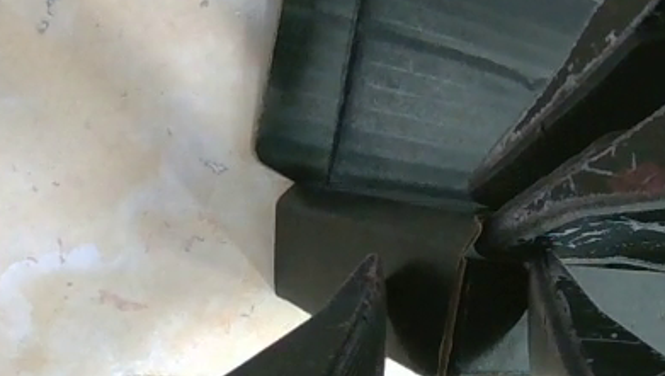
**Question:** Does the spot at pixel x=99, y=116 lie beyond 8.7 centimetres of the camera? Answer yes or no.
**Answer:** yes

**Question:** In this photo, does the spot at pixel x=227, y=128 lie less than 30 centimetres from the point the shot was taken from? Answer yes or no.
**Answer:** yes

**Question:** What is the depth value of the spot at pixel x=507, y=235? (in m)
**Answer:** around 0.134 metres

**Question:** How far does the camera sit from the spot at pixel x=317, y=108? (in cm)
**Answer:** around 20.1 centimetres

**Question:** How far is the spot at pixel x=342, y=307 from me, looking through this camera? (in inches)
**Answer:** around 4.5 inches

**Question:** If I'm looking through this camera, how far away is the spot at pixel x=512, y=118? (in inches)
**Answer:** around 9.1 inches

